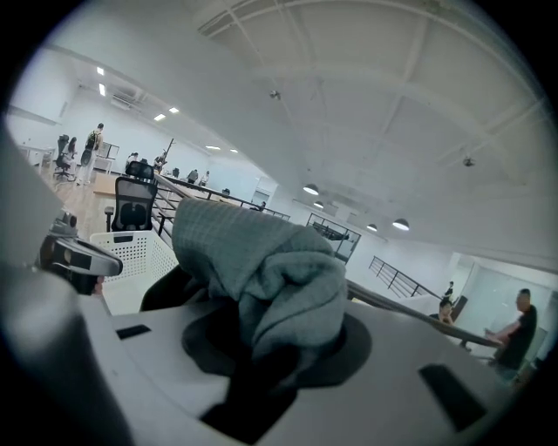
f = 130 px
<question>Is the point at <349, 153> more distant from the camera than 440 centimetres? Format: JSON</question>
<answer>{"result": false}</answer>
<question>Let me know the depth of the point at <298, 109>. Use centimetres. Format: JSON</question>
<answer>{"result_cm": 249.0}</answer>
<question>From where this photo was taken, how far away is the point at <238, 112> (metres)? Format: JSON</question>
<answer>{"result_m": 2.174}</answer>
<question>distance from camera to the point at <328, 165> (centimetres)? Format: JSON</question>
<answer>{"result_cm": 411.1}</answer>
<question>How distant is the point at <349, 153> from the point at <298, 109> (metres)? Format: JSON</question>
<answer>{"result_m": 1.791}</answer>
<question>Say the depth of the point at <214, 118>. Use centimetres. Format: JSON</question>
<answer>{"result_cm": 192.1}</answer>
